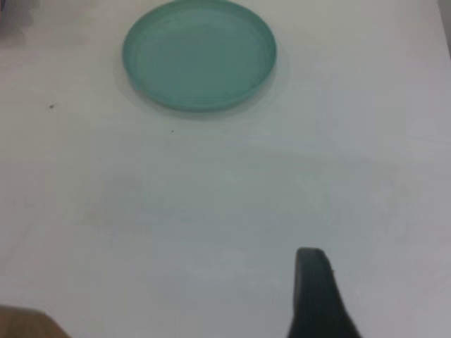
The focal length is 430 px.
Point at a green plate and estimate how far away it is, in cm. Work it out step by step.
Pixel: (198, 55)
Edge pixels: (122, 55), (275, 55)
Apparent size = 275 - 122 = 153 px
Real size ≈ 20.6 cm
Distance from the camera = focal length × real size / apparent size = 430 × 20.6 / 153 = 57.9 cm
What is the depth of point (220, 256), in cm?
44.7
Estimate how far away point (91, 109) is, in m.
0.546
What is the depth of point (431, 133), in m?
0.532
